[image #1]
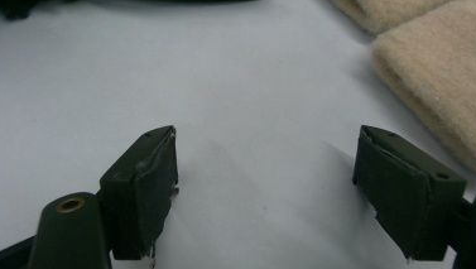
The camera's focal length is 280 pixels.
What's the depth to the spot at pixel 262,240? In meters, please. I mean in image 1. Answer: 0.096 m.
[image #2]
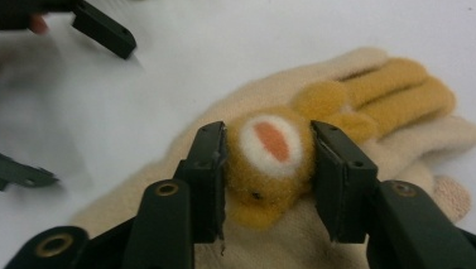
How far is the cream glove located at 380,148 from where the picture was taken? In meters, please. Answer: 0.116 m.
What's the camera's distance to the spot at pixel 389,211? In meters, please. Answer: 0.062 m.
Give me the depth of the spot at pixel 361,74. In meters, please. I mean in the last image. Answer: 0.157 m.
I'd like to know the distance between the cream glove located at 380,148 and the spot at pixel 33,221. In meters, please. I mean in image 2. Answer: 0.181 m.
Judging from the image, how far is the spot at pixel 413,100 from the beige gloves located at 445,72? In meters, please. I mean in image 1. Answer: 0.015 m.
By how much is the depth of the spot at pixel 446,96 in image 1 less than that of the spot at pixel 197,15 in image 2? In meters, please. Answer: 0.115 m.
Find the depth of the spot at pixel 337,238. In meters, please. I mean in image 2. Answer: 0.078 m.
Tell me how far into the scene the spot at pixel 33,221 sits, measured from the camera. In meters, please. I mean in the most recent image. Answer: 0.152 m.
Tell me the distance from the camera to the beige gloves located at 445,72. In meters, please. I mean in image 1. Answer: 0.103 m.
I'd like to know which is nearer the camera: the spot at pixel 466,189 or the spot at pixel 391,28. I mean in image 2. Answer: The spot at pixel 466,189.
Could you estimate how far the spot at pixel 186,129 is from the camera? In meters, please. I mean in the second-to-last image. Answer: 0.118 m.
